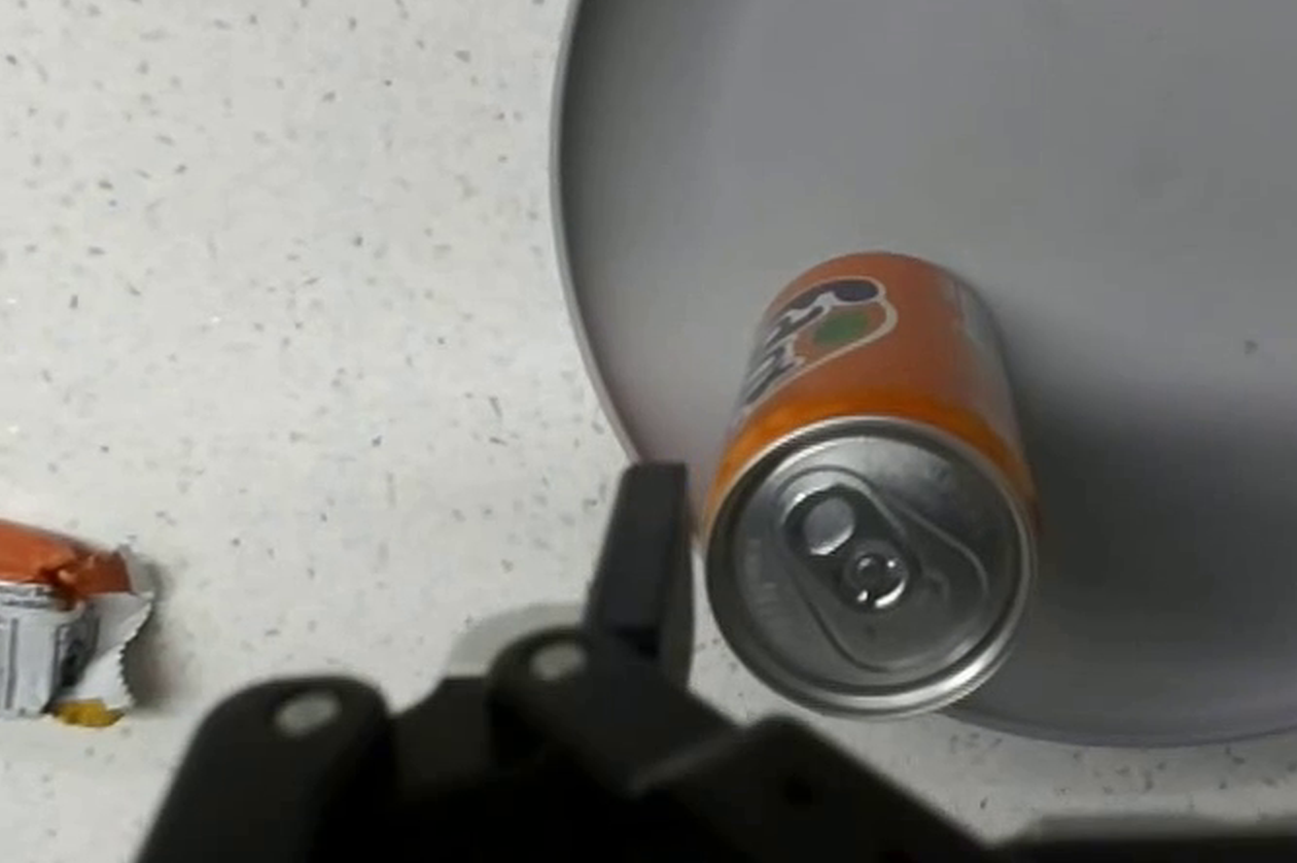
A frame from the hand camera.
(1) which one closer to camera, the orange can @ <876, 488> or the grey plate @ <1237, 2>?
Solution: the orange can
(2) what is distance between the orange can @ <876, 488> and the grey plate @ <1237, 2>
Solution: 14.5 centimetres
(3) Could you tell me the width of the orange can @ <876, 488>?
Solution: 5.0 centimetres
